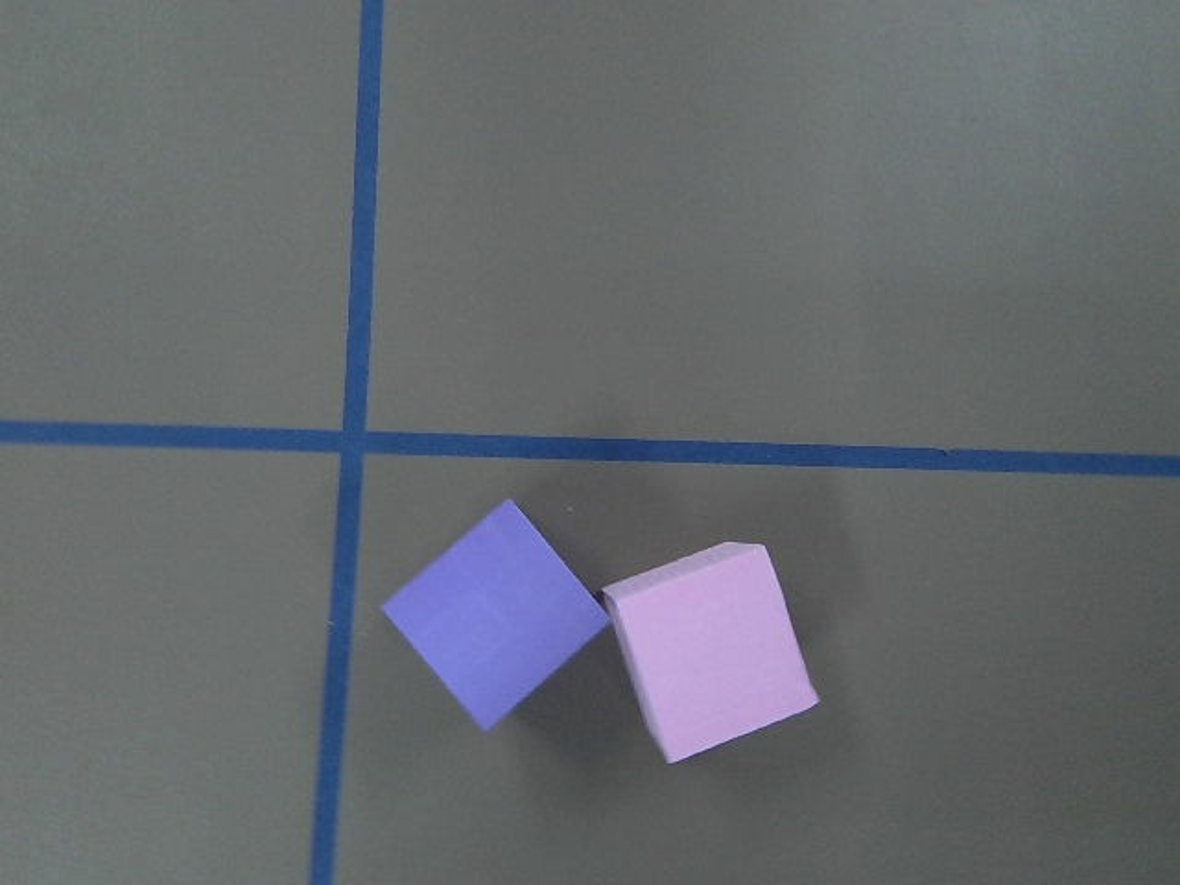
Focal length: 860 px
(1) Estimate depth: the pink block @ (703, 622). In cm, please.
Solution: I'd say 28 centimeters.
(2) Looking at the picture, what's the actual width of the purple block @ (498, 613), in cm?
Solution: Roughly 5 centimeters.
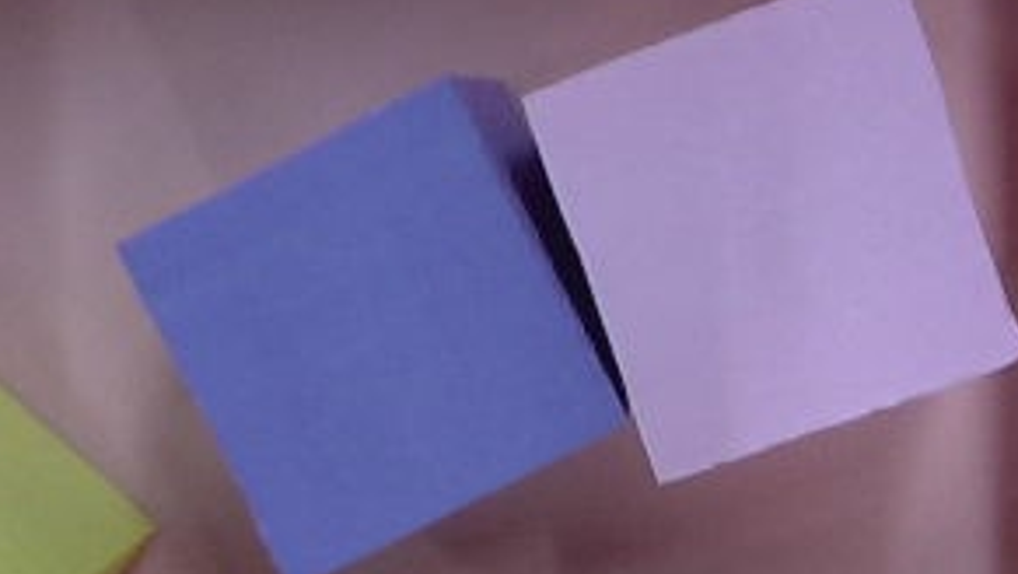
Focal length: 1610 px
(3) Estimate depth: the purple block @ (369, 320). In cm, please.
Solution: I'd say 25 centimeters.
